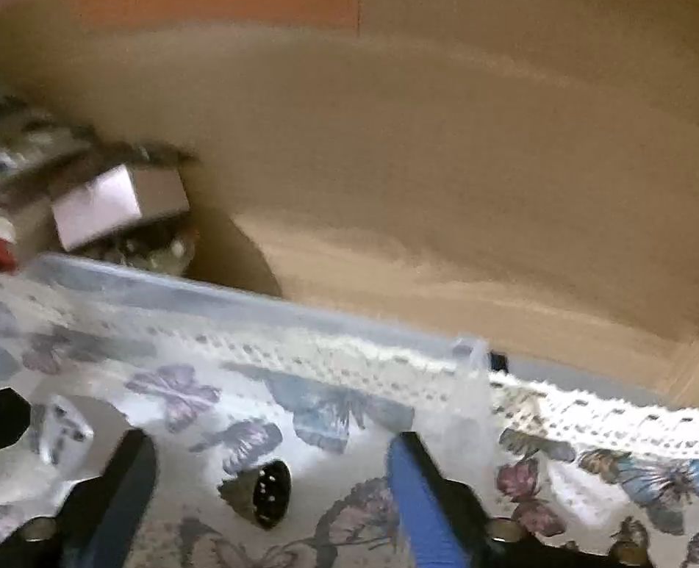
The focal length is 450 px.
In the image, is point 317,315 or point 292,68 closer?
point 317,315

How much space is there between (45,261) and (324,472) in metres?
0.202

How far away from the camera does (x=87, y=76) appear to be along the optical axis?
0.924 ft

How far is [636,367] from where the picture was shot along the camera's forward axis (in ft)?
1.087

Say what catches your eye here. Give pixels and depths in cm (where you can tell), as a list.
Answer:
- lace-edged cloth (650, 483)
- bin (253, 306): 22.3 cm
- dark round multi-pin connector (262, 491): 18.8 cm

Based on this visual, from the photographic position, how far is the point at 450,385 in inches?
10.92

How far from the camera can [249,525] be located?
7.47 inches

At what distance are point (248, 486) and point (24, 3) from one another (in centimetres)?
39.6

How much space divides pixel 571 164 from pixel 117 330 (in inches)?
12.48

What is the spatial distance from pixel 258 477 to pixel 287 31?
25.7cm

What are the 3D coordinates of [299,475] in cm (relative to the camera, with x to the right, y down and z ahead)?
(-2.4, 9.9, 21.8)

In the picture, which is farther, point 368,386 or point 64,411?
point 368,386

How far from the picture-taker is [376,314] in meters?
0.356

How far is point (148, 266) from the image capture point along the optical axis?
0.276m

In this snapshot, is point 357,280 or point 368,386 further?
point 357,280

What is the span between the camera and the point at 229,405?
249mm

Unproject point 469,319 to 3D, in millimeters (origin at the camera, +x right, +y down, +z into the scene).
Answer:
(93, 25, 342)

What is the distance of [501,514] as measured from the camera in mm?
210
